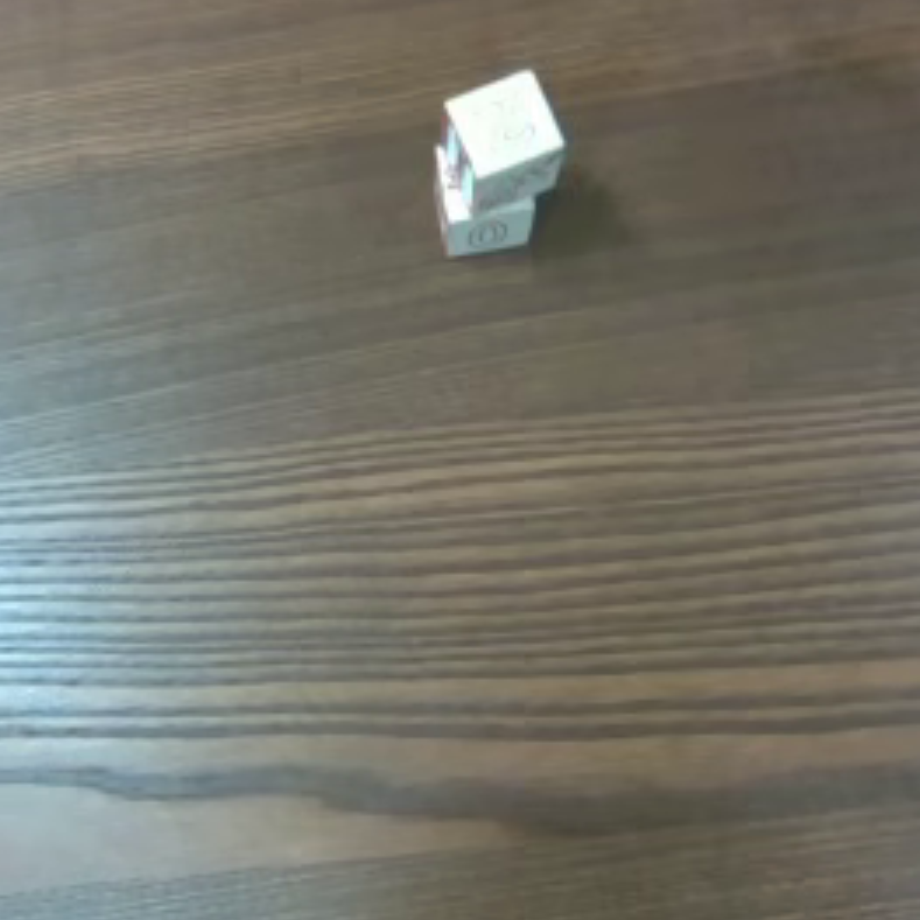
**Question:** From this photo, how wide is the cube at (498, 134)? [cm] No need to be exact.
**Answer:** 3 centimeters

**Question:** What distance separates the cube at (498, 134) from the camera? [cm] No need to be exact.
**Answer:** 36 centimeters

